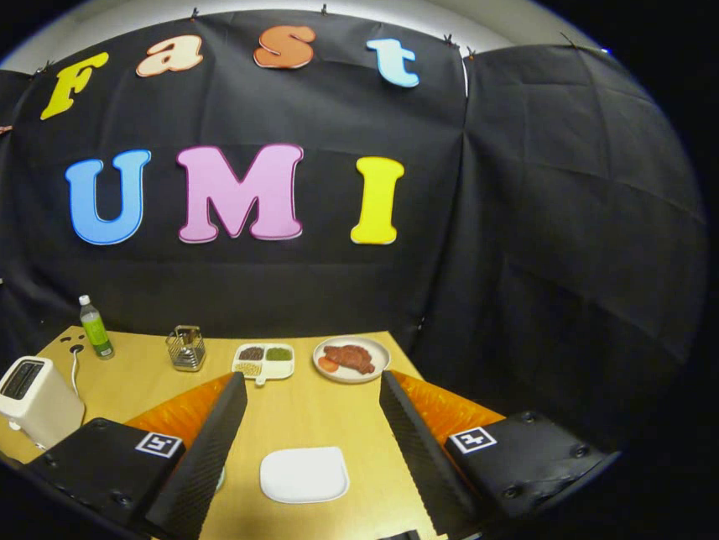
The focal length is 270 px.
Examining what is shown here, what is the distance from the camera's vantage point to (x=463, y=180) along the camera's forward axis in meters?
0.913

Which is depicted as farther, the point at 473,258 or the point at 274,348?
the point at 473,258

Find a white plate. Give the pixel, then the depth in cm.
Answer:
(304, 474), 31.9 cm

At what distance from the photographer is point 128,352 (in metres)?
0.553

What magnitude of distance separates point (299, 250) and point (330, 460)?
63.4 cm

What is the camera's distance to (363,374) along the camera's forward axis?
62.3 centimetres

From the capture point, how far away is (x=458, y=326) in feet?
3.130

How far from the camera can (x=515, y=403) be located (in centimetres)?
70.6

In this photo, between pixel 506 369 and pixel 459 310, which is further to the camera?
pixel 459 310

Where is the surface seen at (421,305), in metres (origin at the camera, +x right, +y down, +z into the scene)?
(0.238, 0.151, 1.018)

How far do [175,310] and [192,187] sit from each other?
43.6 centimetres

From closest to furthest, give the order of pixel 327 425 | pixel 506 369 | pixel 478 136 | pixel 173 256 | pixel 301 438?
pixel 301 438
pixel 327 425
pixel 173 256
pixel 506 369
pixel 478 136

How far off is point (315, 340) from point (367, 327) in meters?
0.230

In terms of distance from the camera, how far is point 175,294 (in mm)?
698

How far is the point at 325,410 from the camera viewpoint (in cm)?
50.6

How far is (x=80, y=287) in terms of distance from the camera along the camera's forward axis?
1.836 feet

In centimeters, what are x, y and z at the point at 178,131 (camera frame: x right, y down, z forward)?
(-49.7, -46.5, 56.4)

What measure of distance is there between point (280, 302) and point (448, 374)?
72.8 centimetres

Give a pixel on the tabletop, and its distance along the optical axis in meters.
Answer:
[308, 412], 0.493 meters
